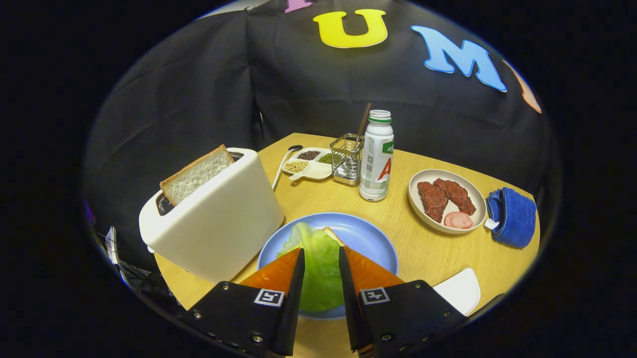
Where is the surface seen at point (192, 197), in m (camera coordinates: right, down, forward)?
(-0.149, 0.015, 0.141)

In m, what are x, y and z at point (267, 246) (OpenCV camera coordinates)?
(-0.088, 0.110, 0.230)

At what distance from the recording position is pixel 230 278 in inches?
7.62

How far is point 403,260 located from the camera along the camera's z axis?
0.222 meters

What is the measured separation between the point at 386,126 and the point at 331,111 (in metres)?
0.444

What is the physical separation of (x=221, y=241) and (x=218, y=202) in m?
0.066

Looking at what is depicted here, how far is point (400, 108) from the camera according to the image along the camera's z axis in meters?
0.473

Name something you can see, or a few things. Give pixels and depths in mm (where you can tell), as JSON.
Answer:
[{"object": "blue plate", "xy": [368, 238], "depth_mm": 250}, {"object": "white toaster", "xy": [219, 219], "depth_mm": 170}, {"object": "leafy greens", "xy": [318, 263]}, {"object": "round wooden table", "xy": [318, 199], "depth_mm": 371}]

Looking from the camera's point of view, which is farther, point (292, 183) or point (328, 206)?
point (292, 183)

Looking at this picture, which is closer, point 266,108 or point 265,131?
point 266,108

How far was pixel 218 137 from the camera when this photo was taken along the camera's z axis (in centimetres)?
70.1

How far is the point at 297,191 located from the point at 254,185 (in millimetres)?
183

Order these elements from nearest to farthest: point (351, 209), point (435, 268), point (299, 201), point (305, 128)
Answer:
point (435, 268)
point (351, 209)
point (299, 201)
point (305, 128)

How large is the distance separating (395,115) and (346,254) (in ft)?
1.871

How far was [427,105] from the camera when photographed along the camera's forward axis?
411 millimetres

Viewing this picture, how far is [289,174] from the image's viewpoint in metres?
0.458

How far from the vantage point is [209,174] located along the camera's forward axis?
183mm

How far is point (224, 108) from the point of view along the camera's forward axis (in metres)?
0.644
